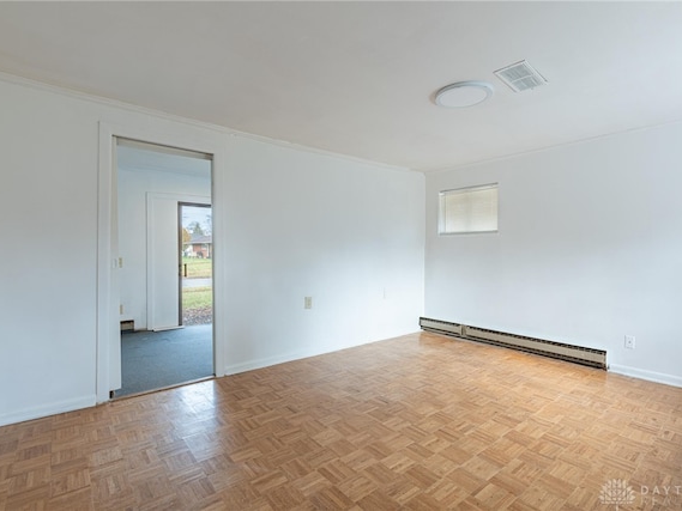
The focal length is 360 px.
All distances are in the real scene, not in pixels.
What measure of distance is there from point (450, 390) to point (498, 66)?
2.45m

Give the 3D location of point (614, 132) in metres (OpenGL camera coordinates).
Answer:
(2.59, 1.17, -3.33)

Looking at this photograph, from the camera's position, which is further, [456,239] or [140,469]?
[456,239]

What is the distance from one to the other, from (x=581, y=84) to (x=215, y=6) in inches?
91.6

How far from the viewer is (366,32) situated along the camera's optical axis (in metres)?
1.86

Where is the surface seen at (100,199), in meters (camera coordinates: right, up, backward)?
(-1.82, 0.43, -2.76)

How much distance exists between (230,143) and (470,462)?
3187mm

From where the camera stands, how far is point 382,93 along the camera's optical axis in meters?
2.59

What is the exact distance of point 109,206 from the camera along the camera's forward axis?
9.23ft

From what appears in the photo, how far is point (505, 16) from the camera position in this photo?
1706mm

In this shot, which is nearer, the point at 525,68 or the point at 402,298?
the point at 525,68

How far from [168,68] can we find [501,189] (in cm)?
368

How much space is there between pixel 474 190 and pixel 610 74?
95.7 inches

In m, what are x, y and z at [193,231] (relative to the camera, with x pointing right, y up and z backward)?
(-2.41, 0.39, -5.93)

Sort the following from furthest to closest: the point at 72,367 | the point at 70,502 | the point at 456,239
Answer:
1. the point at 456,239
2. the point at 72,367
3. the point at 70,502

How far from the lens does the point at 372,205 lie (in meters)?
4.63

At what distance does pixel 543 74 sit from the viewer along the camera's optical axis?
2.27 metres

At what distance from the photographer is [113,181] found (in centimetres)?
290

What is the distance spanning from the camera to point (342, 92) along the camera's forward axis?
257 centimetres

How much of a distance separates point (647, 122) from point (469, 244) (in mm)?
2142

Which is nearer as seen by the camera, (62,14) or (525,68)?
(62,14)

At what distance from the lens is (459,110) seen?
2.87 m

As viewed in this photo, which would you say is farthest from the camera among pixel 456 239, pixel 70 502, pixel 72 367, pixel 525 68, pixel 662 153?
pixel 456 239
